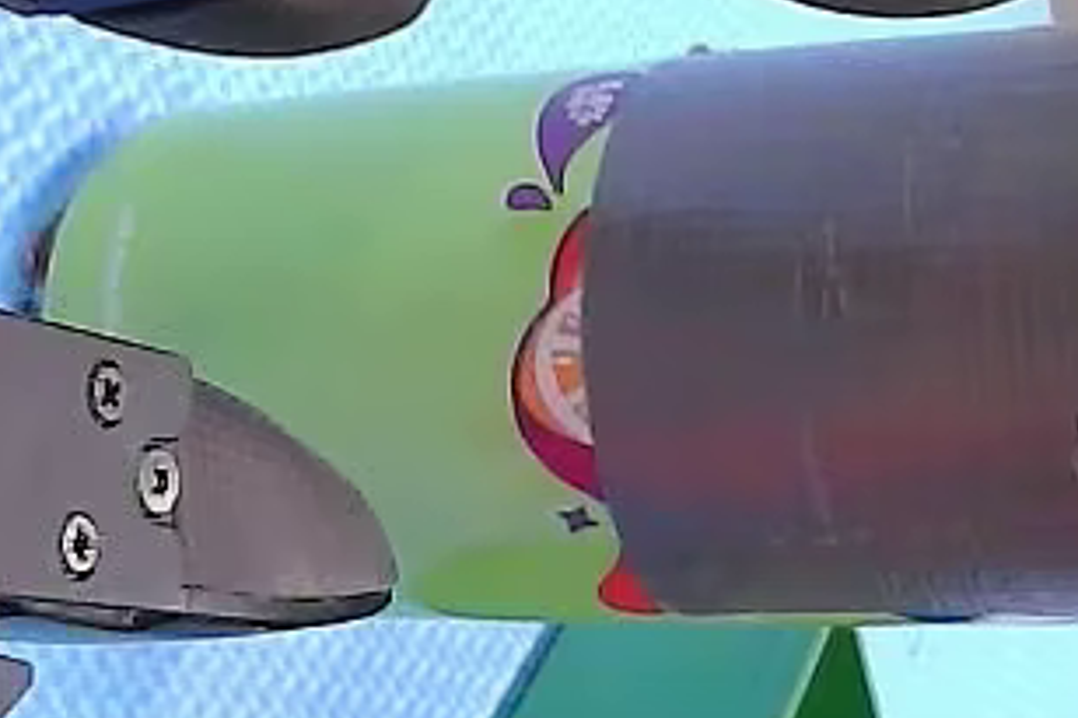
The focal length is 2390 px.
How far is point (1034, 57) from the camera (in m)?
0.21
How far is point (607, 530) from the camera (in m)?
0.22
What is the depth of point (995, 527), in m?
0.20
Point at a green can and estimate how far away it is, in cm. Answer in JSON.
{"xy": [715, 334], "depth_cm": 20.7}
